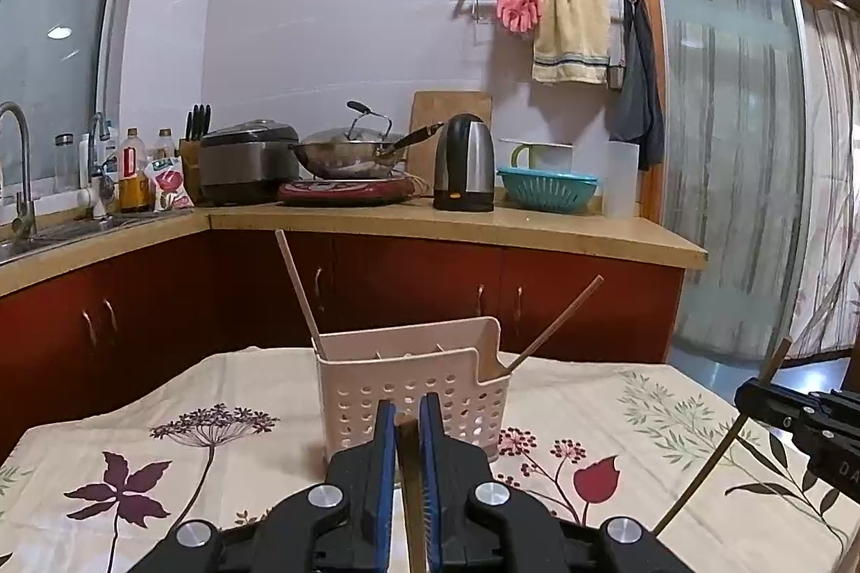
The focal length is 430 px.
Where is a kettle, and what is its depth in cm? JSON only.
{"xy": [463, 159], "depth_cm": 92.0}
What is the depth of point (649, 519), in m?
0.33
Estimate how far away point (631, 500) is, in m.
0.36
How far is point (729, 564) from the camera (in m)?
0.25
